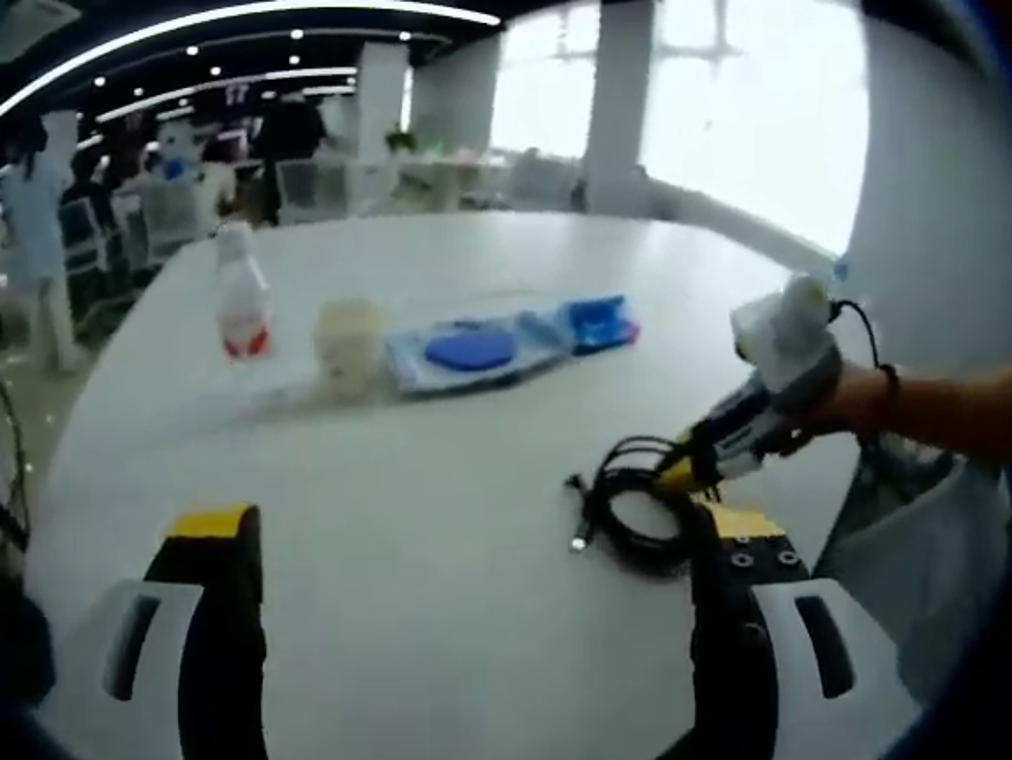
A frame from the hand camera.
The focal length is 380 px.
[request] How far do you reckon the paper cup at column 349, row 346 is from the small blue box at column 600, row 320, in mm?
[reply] 343 millimetres
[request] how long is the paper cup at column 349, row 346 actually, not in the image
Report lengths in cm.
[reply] 9.6 centimetres
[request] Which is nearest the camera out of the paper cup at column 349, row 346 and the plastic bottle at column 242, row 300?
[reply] The plastic bottle
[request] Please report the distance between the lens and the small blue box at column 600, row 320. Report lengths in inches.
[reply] 19.7 inches
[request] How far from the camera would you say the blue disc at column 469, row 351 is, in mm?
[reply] 417 millimetres
